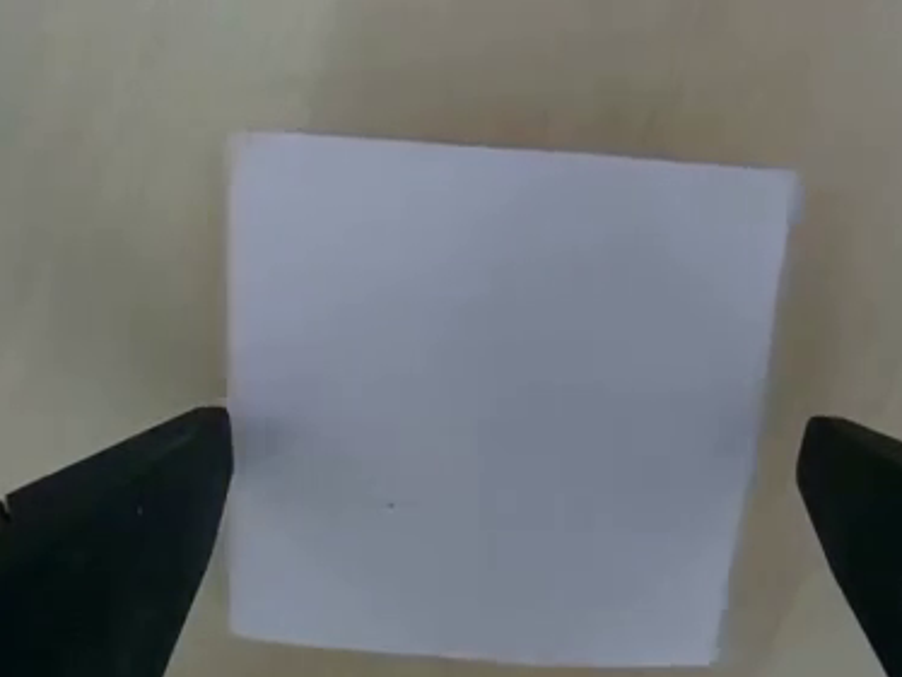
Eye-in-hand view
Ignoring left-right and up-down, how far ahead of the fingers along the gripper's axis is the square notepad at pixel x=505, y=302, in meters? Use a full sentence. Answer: In the gripper's forward direction, the gap from the tips to the square notepad at pixel x=505, y=302 measures 0.015 m.
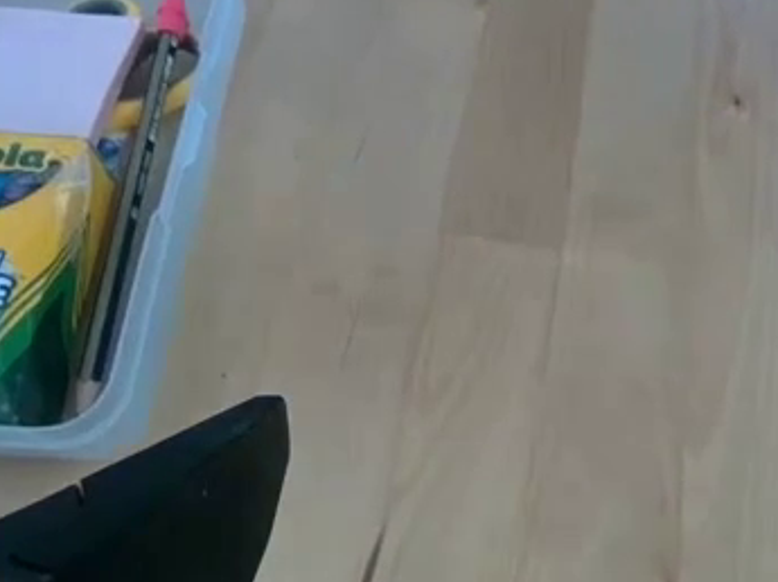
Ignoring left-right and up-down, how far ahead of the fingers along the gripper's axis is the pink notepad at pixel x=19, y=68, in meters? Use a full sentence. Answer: In the gripper's forward direction, the gap from the tips to the pink notepad at pixel x=19, y=68 measures 0.197 m.
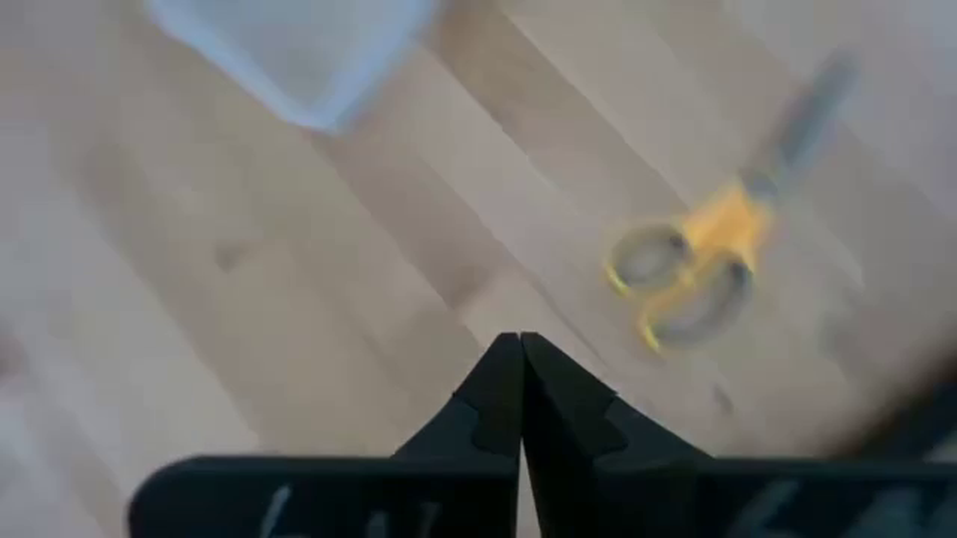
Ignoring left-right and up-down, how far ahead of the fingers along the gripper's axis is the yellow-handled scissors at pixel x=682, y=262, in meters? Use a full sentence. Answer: In the gripper's forward direction, the gap from the tips to the yellow-handled scissors at pixel x=682, y=262 measures 0.163 m.
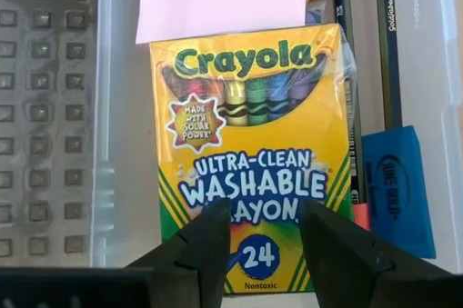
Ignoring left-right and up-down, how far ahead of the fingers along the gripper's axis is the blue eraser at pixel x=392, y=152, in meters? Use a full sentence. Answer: In the gripper's forward direction, the gap from the tips to the blue eraser at pixel x=392, y=152 measures 0.015 m.
